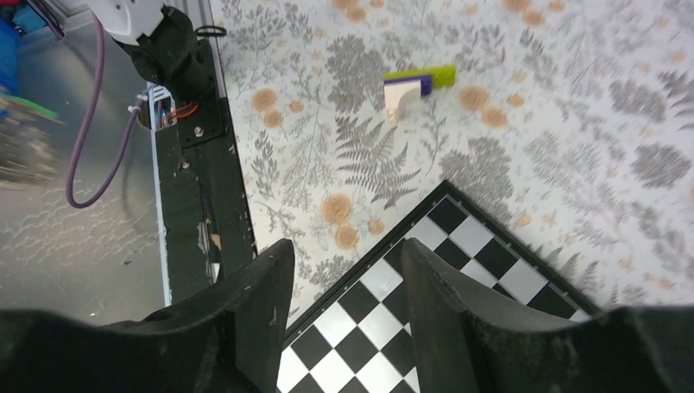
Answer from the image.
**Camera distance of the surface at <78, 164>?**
~58.7 cm

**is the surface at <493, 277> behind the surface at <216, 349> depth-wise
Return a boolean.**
true

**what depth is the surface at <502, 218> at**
~44.1 cm

